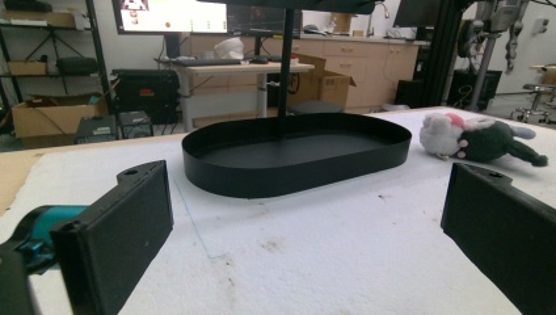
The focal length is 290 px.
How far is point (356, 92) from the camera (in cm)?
323.3
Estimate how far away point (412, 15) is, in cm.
303.1
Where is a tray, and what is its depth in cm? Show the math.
Location: (262, 158)
Edges: (185, 165), (409, 144)
Apparent size = sqrt((409 - 185)^2 + (165 - 144)^2) = 225 px
Physical size ≈ 25.2 cm
Distance from the camera = focal length * physical size / apparent size = 290 * 25.2 / 225 = 32.5 cm
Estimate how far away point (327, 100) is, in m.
2.365
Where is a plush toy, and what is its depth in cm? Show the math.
Location: (475, 139)
Edges: (482, 160), (485, 119)
Apparent size = sqrt((485 - 482)^2 + (160 - 119)^2) = 41 px
Physical size ≈ 5.3 cm
Distance from the camera = focal length * physical size / apparent size = 290 * 5.3 / 41 = 37.5 cm
